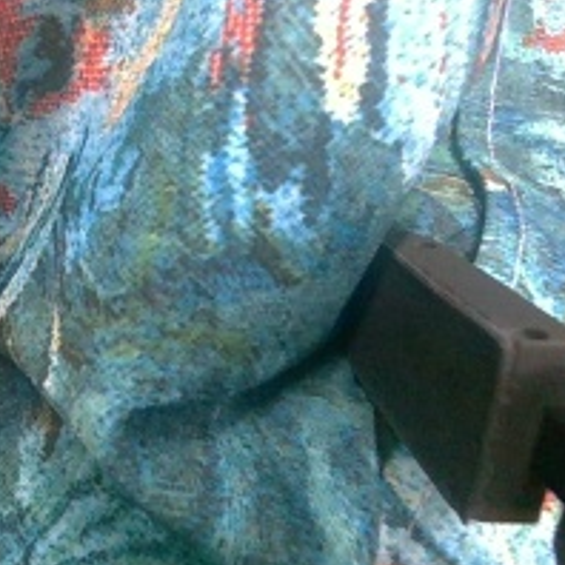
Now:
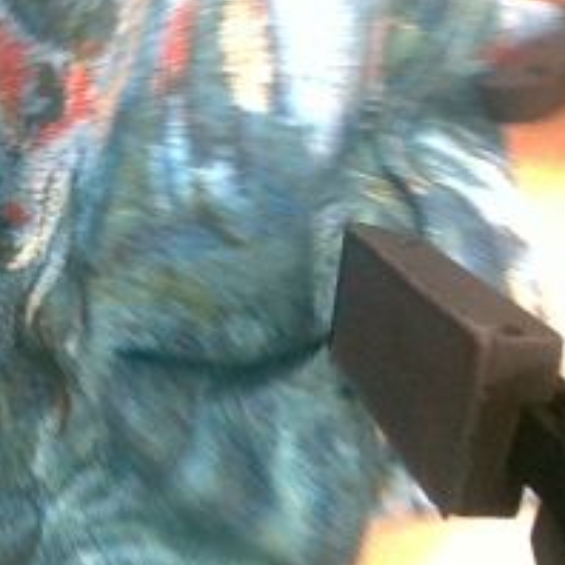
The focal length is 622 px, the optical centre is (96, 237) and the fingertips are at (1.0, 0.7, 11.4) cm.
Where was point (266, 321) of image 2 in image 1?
[293, 348]
